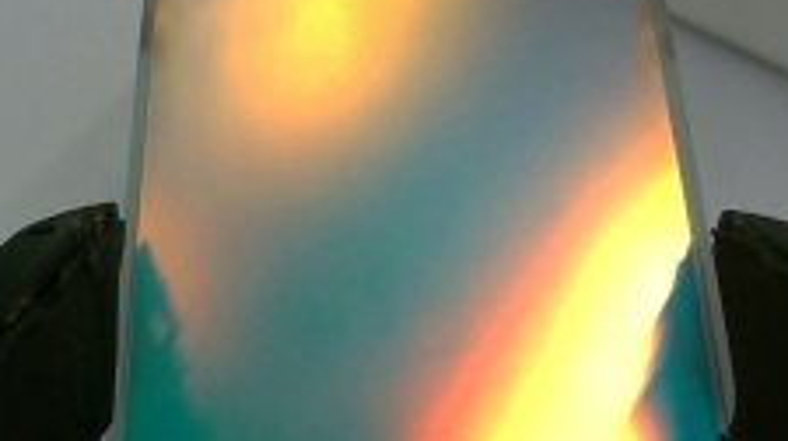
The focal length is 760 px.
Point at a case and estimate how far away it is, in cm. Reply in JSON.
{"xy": [408, 243], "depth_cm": 8.5}
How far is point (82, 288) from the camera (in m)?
0.081
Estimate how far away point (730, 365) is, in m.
0.084
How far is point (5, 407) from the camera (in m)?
0.068
